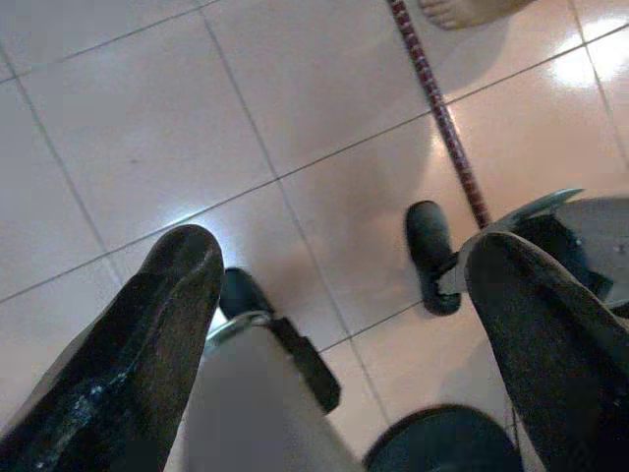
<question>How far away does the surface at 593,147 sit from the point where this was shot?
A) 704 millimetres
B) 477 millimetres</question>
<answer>A)</answer>
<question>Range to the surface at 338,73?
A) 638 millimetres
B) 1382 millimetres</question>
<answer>A)</answer>
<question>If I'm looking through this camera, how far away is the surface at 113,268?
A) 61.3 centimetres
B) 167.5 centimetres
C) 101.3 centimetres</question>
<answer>A)</answer>
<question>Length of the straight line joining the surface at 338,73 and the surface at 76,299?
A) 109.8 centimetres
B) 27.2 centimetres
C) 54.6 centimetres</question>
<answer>C)</answer>
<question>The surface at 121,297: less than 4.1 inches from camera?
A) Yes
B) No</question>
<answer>A)</answer>
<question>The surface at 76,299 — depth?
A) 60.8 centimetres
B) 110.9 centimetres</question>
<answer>A)</answer>
